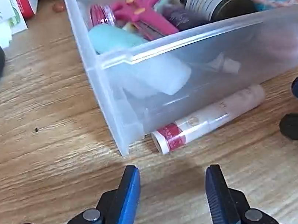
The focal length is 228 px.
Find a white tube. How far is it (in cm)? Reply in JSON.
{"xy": [207, 118], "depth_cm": 13.6}
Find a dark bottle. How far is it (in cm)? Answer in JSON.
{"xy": [218, 3], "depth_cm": 13.7}
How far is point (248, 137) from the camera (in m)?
0.146
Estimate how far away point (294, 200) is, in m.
0.123
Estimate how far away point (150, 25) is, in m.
0.140
